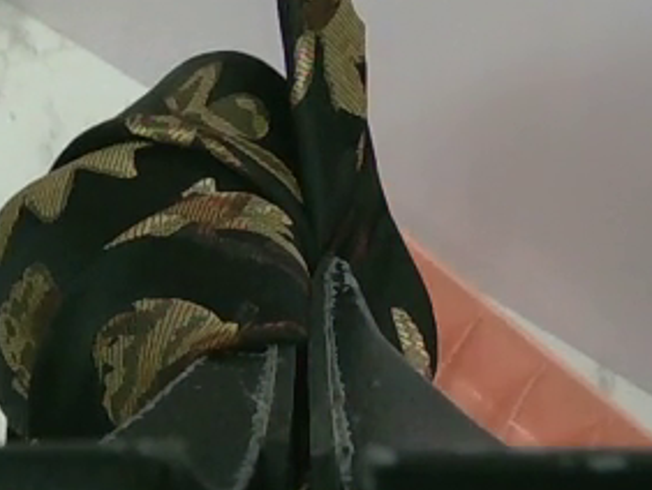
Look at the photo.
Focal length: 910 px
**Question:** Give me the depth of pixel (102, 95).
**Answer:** ~76.4 centimetres

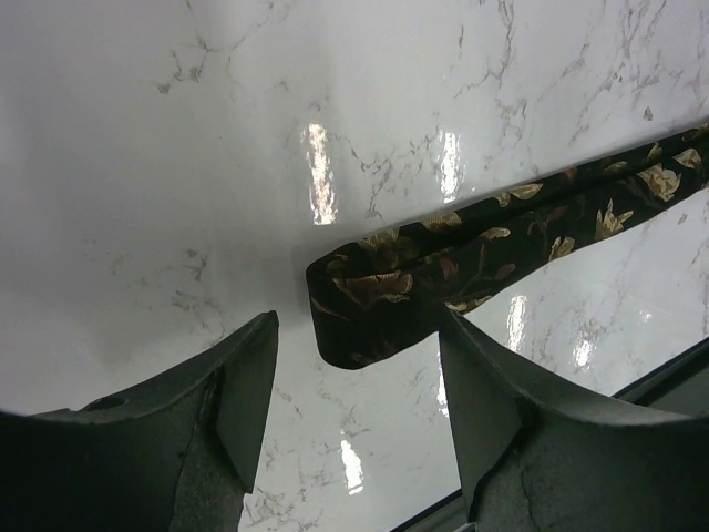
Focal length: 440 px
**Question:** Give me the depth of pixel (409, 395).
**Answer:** ~22.5 centimetres

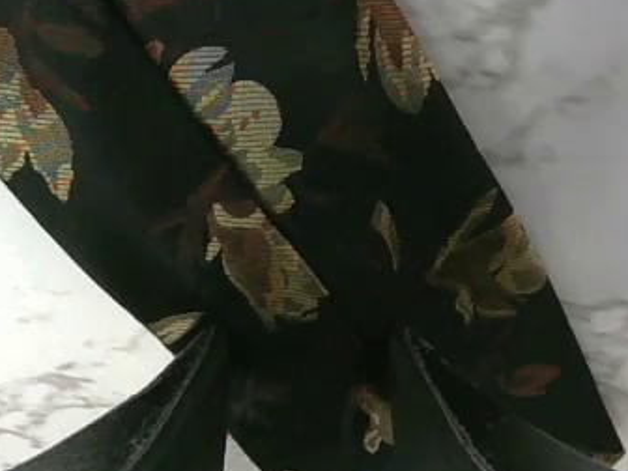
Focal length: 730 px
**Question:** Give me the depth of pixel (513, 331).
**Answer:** ~14.9 centimetres

